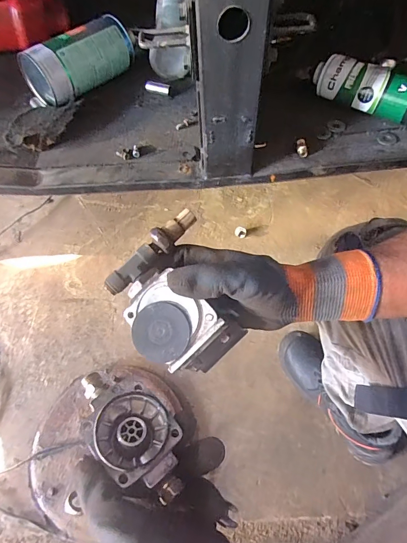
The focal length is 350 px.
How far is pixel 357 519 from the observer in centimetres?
61.2

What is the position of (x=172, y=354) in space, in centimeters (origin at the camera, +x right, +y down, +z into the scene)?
(-2.5, 6.8, 28.2)

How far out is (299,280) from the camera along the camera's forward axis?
30.0 cm

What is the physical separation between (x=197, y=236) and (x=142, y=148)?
1.331ft

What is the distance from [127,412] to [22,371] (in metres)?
0.597

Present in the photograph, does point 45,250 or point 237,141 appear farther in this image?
point 45,250

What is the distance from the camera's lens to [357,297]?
30.4 centimetres

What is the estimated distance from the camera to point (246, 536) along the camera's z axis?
2.002 feet

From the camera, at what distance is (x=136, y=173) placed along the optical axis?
20.69 inches

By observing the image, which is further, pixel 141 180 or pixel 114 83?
pixel 114 83

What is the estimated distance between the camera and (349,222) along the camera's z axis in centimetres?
95.0

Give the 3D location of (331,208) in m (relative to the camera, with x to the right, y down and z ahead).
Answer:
(0.363, -0.179, 0.977)

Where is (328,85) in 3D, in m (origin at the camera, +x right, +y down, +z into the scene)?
(0.201, -0.299, 0.557)

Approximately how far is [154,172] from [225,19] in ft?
0.790

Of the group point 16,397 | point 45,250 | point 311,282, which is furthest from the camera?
point 45,250

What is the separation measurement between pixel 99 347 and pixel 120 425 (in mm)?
549

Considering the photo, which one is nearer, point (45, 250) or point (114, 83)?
point (114, 83)

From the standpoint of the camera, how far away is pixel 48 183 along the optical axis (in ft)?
1.696

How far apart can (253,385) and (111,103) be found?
603 mm

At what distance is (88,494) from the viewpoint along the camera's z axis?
228 millimetres

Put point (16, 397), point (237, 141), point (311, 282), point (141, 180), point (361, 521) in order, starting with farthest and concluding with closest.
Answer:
point (16, 397)
point (361, 521)
point (141, 180)
point (237, 141)
point (311, 282)

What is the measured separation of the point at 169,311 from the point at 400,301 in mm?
206

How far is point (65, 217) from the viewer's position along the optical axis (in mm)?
972
